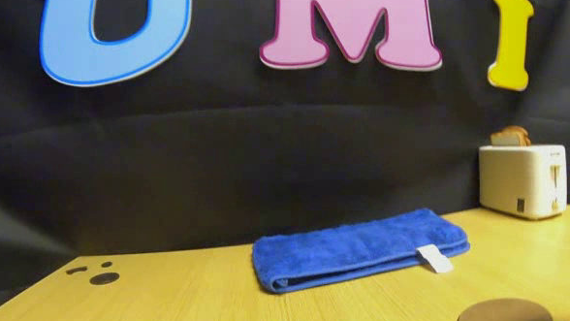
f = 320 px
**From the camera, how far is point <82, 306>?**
That's 29.9 cm.

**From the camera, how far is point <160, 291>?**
That's 36.3 cm.

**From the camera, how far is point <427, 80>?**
That's 51.7 cm.

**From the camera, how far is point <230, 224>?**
That's 52.3 cm.

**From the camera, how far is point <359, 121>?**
That's 51.6 cm.

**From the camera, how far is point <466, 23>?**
That's 50.7 cm.

